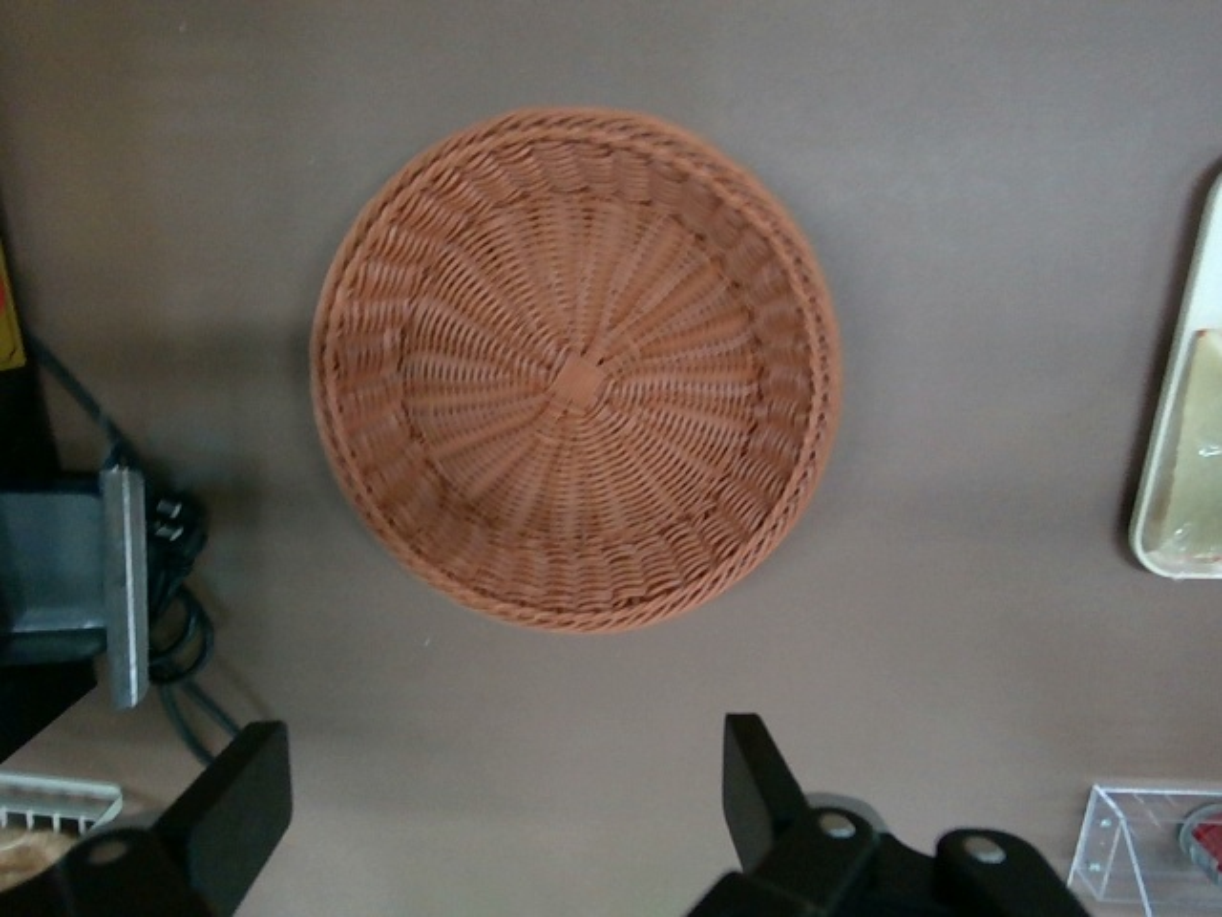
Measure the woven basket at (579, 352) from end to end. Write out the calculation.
True size ≈ 28.8 cm
Edges: (314, 370), (839, 370)
Size in the image = 839 - 314 = 525 px
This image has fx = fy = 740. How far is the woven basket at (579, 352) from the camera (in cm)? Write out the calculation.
Distance = focal length * true size / size in the image = 740 * 28.8 / 525 = 40.6 cm
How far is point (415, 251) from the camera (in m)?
0.41
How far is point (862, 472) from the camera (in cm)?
47.8
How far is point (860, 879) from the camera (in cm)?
9.5
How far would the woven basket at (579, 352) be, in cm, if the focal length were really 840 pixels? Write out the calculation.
Distance = focal length * true size / size in the image = 840 * 28.8 / 525 = 46.1 cm
